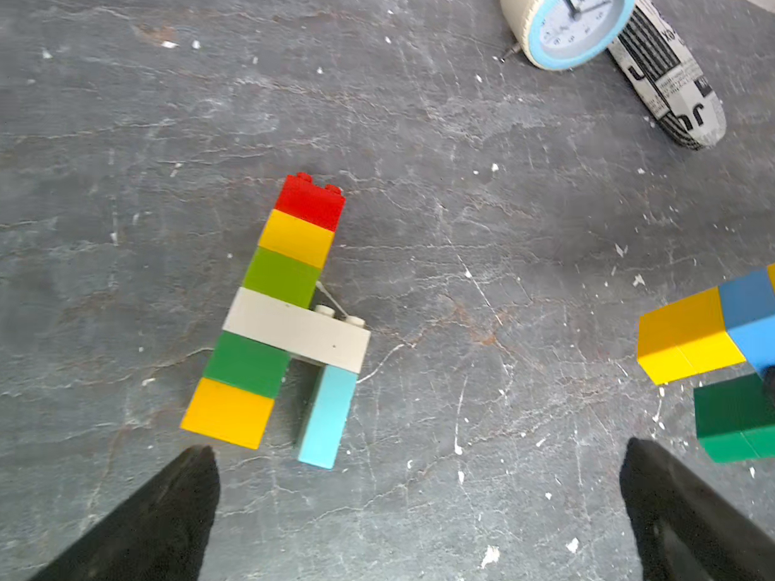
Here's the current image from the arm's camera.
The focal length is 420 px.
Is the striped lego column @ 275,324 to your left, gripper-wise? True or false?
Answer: true
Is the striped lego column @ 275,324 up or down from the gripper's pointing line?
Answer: down
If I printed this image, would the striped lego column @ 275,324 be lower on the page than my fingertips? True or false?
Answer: false
